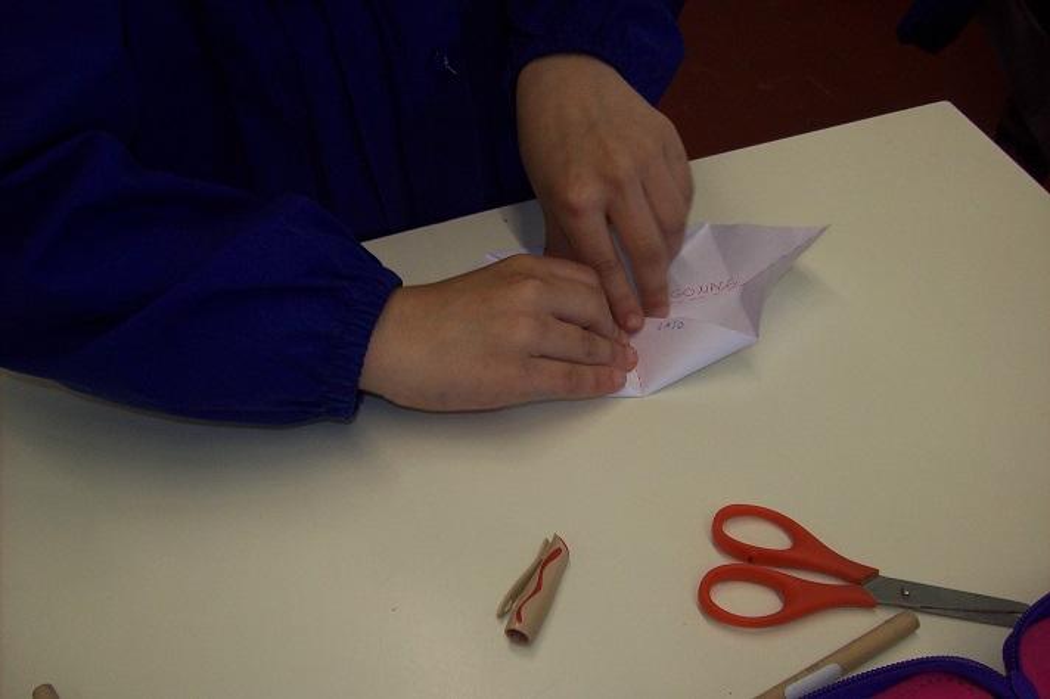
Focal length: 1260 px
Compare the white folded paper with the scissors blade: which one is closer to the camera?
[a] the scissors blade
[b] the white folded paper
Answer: [a]
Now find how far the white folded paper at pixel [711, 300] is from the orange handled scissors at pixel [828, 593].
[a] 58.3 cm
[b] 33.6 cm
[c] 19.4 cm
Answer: [c]
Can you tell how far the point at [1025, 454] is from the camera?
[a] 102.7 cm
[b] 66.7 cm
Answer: [b]
